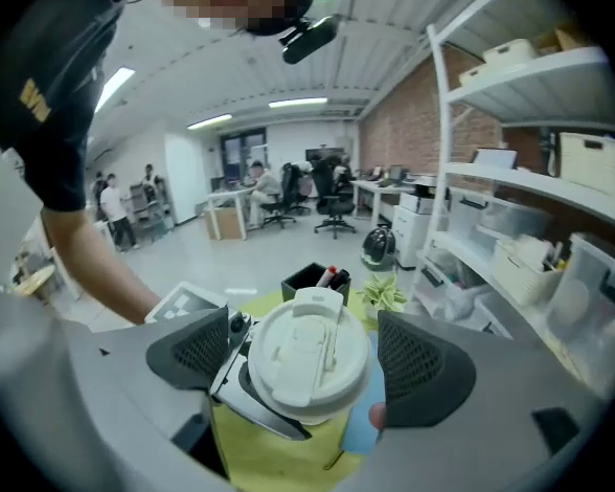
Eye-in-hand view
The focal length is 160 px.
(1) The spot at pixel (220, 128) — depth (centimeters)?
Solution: From the lens, the spot at pixel (220, 128) is about 392.3 cm away.
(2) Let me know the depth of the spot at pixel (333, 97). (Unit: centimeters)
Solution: The camera sees the spot at pixel (333, 97) at a depth of 266.0 cm.
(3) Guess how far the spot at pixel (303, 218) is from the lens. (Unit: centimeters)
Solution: The range from the camera to the spot at pixel (303, 218) is 332.7 cm.
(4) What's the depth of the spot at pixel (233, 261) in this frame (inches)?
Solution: From the viewpoint of this photo, the spot at pixel (233, 261) is 73.4 in away.
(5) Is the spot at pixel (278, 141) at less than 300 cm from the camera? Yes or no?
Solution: No
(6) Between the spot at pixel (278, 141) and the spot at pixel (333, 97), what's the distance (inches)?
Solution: The distance of the spot at pixel (278, 141) from the spot at pixel (333, 97) is about 89.5 in.
